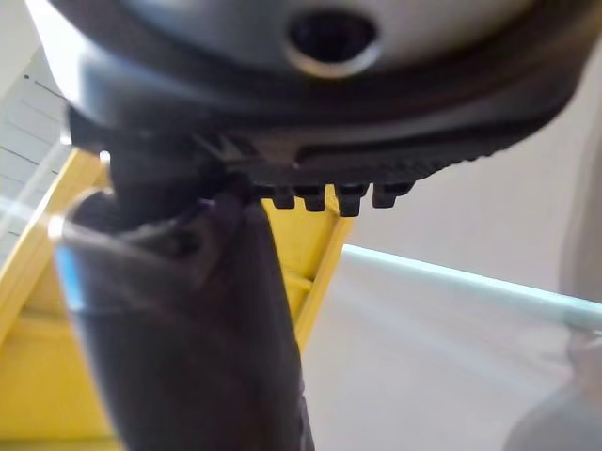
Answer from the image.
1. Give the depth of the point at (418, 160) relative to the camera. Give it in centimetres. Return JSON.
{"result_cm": 6.6}
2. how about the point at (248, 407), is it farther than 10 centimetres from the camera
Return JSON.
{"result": false}
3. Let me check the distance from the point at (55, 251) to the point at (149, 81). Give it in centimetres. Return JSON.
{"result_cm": 14.9}
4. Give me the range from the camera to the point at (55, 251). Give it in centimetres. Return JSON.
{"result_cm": 14.9}
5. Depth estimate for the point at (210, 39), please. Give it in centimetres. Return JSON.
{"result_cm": 4.9}
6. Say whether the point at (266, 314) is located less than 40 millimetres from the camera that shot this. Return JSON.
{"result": false}
